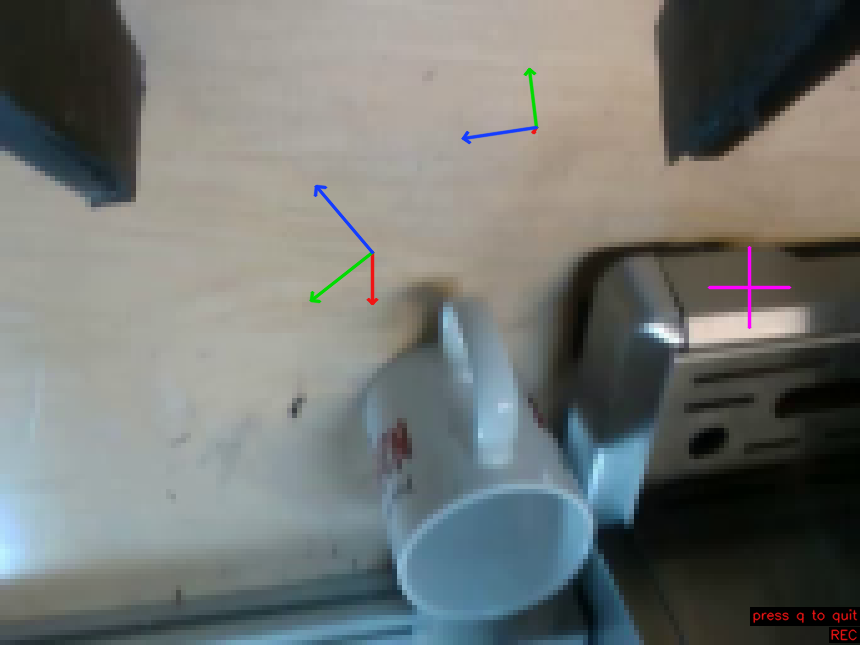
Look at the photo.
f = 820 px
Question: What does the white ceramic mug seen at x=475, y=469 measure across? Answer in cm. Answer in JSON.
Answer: {"value_cm": 7.7}

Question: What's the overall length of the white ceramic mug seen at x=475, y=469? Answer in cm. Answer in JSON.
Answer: {"value_cm": 12.1}

